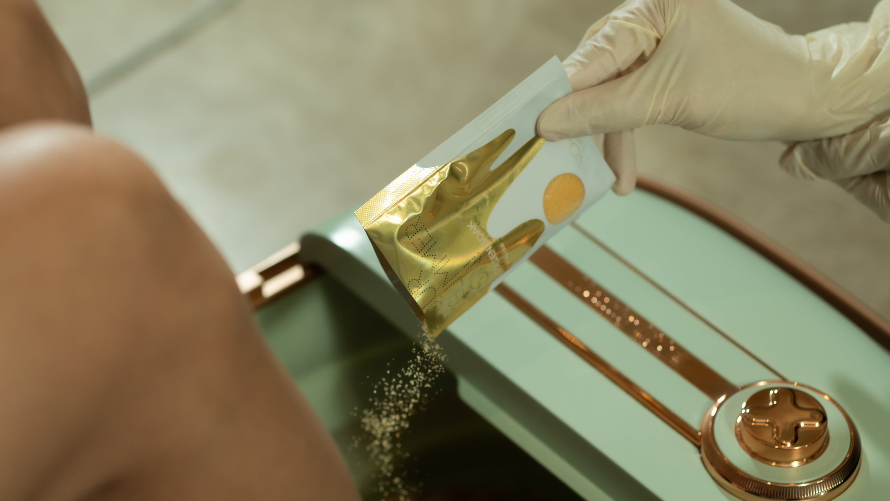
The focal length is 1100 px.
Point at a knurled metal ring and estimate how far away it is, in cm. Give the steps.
Location: (778, 490)
Opposite edges: (701, 456), (855, 476)
Span in the image = √((855 − 701)² + (476 − 456)²) = 155 px
True span ≈ 8.6 cm
Distance from the camera = focal length × true span ÷ span in the image = 1100 × 8.6 ÷ 155 = 61.0 cm
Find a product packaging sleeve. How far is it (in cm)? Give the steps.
Location: (483, 201)
Opposite edges: (396, 287), (570, 90)
Span in the image = √((570 − 396)² + (287 − 90)²) = 263 px
True span ≈ 13.7 cm
Distance from the camera = focal length × true span ÷ span in the image = 1100 × 13.7 ÷ 263 = 57.3 cm
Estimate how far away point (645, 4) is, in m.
0.617
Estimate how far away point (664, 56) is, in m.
0.617
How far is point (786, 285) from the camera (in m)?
0.707
